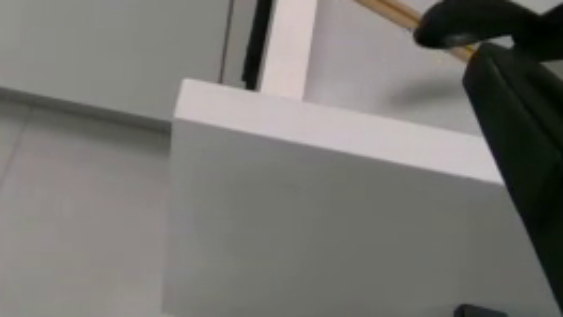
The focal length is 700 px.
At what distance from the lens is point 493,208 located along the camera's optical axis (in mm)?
250

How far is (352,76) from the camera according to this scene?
480 millimetres

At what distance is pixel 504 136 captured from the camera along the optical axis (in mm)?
126

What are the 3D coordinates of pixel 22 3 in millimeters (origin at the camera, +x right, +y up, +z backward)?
(-237, 143, -603)

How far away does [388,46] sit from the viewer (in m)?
0.497

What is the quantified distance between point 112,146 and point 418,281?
597mm

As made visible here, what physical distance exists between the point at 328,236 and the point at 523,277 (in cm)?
8.0

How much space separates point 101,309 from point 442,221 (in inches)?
22.12

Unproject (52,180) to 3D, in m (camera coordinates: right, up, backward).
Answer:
(-0.277, -0.027, -0.814)

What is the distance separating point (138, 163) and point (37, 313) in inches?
8.47

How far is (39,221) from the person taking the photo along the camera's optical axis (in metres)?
0.786

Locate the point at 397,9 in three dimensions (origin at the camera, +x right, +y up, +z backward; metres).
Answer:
(0.080, 0.107, -0.509)

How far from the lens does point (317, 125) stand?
0.228 m

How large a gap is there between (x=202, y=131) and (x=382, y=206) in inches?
2.85

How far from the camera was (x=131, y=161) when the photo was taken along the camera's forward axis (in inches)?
33.22

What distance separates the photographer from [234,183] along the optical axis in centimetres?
25.9

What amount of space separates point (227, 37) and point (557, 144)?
0.514 m

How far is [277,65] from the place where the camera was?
302mm
